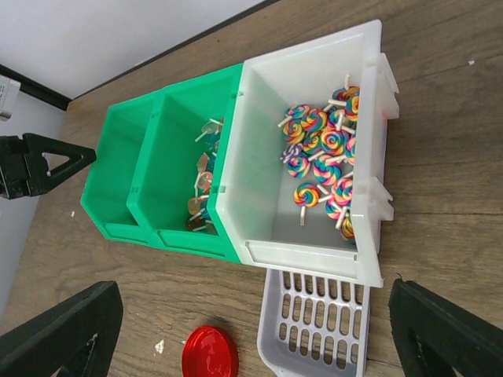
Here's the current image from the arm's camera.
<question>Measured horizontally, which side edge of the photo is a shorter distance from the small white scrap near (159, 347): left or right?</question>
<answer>left</answer>
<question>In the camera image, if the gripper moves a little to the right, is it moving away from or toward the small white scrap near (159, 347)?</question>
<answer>away from</answer>
